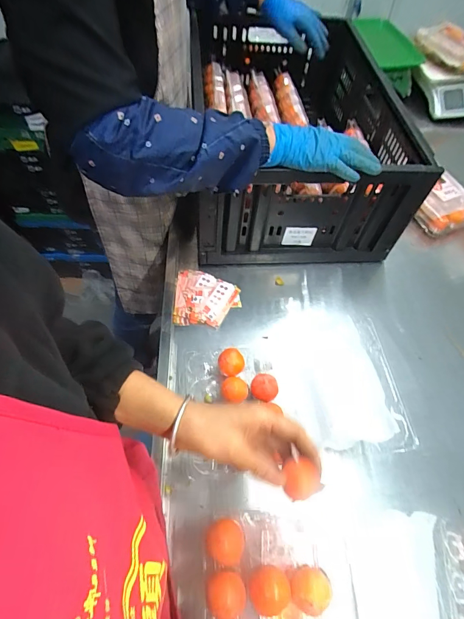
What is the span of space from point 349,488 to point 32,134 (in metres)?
1.22

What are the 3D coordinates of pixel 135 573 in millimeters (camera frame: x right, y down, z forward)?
(-66, 181, 236)

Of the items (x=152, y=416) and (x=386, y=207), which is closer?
(x=152, y=416)

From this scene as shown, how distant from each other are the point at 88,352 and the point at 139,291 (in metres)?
0.56

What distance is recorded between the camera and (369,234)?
690 mm

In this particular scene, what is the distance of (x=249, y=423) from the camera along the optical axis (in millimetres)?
350

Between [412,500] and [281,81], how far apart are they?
913 mm

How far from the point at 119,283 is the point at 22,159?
64.2 centimetres

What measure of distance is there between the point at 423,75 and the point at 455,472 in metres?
1.11

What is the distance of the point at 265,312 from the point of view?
67.0 centimetres

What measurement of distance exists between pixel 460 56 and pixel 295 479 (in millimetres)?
1265

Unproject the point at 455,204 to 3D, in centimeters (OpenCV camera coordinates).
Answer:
(50.3, -23.7, 79.1)

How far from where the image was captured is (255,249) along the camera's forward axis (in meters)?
0.71

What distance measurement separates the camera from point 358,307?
0.69m

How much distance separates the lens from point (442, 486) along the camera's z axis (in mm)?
517

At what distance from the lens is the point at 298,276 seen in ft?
2.51

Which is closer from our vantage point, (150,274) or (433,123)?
(150,274)

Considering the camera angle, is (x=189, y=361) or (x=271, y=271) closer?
(x=189, y=361)

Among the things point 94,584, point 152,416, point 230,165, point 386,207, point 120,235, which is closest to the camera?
point 94,584

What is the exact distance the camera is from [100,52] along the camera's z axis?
14.68 inches

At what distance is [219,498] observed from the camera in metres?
0.50

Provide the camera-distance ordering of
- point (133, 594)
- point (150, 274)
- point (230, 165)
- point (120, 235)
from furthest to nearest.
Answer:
point (150, 274) → point (120, 235) → point (230, 165) → point (133, 594)

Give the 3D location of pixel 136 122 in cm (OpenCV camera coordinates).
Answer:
(-10.6, -20.9, 39.1)
